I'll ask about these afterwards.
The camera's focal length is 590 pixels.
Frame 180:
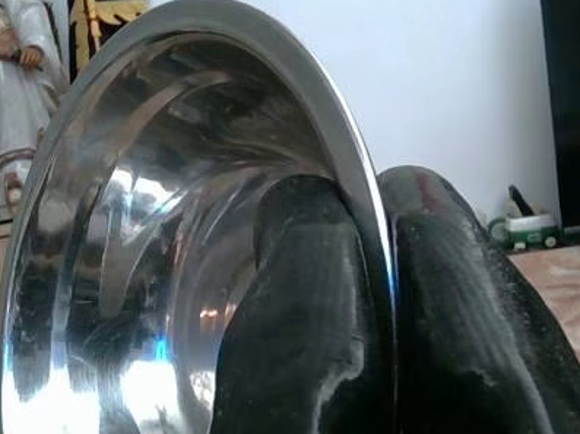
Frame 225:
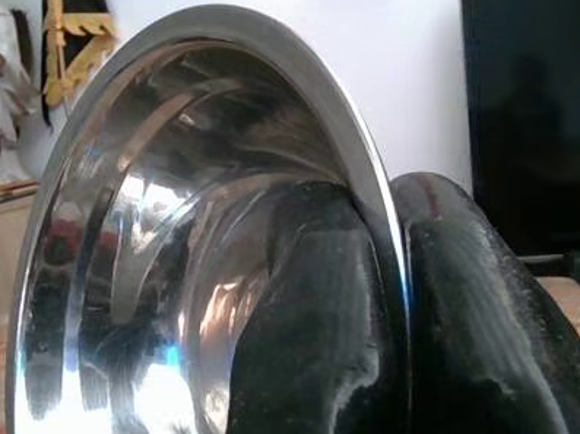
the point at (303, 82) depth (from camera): 8.8 cm
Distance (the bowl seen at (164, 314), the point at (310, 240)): 10.9 cm
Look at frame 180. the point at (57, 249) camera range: 17.4 cm
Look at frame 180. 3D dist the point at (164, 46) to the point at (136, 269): 7.2 cm
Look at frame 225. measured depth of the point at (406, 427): 6.9 cm
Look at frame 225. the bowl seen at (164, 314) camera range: 16.8 cm
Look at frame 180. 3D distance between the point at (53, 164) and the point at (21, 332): 5.0 cm
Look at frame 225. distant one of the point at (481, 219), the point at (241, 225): the point at (241, 225)
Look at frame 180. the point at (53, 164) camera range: 16.3 cm
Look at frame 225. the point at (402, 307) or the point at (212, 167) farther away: the point at (212, 167)
